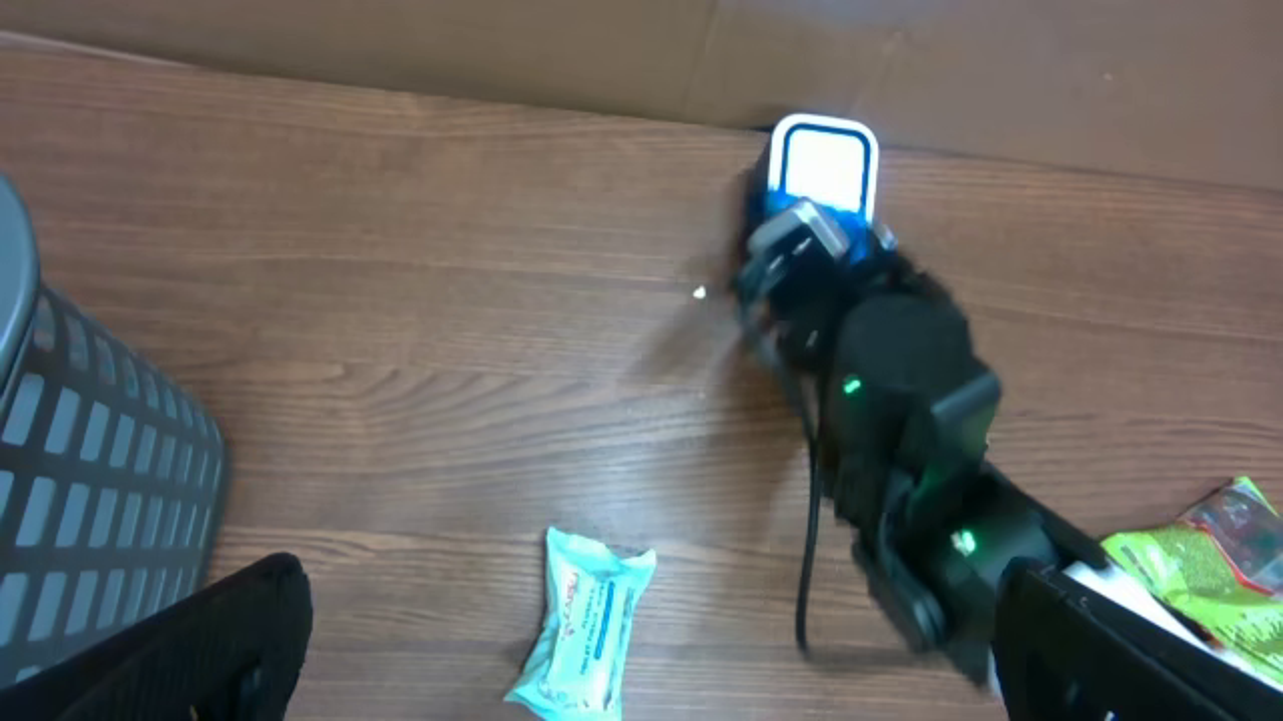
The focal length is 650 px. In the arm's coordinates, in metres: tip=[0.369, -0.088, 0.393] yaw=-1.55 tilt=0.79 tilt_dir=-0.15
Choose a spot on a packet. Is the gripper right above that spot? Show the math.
Packet: pixel (572, 677)
Spot straight below the gripper: (547, 578)
Gap right in the image ≈ 0.018 m
Gap up in the image ≈ -0.061 m
Image right, in the arm's axes = (cos(yaw), sin(yaw)) = (cos(-1.55), sin(-1.55)) = (0.021, -1.000)
Image up, in the arm's axes = (-sin(yaw), cos(yaw)) = (1.000, 0.021)
Move = gap right × image right + gap up × image up = 0.018 × (0.021, -1.000) + (-0.061) × (1.000, 0.021) = (-0.061, -0.019) m
New position = tip + move = (0.369, -0.088) + (-0.061, -0.019) = (0.308, -0.107) m
Length of the move = √((-0.061)² + (-0.019)²) = 0.064 m
Lined up (within 0.02 m)? 0.064 ≥ 0.02, so no
